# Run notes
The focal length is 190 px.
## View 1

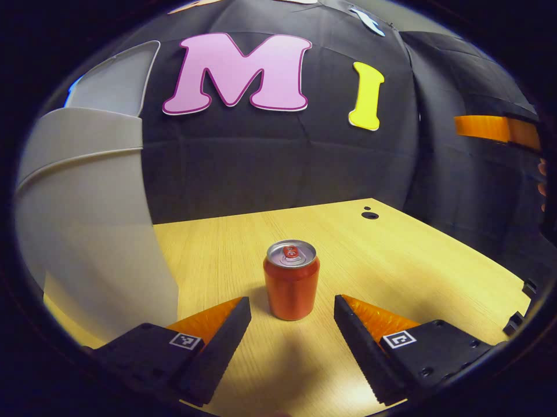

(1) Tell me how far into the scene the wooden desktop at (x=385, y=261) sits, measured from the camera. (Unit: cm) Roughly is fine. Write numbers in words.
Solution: thirty-four centimetres
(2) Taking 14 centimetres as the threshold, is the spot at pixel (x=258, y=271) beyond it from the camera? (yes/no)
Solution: yes
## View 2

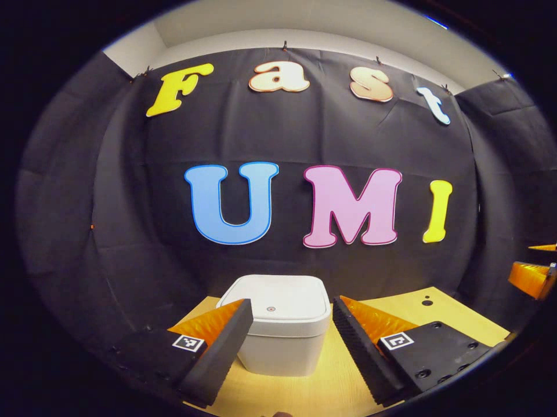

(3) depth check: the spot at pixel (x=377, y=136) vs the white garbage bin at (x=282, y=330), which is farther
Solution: the spot at pixel (x=377, y=136)
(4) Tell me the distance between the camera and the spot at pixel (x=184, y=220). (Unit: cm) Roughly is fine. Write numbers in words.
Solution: sixty-three centimetres
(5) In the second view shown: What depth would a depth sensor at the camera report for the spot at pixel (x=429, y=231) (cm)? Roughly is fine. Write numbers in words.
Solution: fifty-eight centimetres
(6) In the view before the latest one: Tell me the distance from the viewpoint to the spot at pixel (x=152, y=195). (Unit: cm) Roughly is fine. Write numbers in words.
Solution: forty-three centimetres
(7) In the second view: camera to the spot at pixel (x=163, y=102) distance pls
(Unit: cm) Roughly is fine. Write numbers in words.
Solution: fifty-seven centimetres
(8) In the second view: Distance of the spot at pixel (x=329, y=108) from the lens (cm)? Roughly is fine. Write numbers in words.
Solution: fifty-seven centimetres
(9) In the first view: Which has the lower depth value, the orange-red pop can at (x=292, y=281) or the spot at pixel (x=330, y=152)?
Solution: the orange-red pop can at (x=292, y=281)
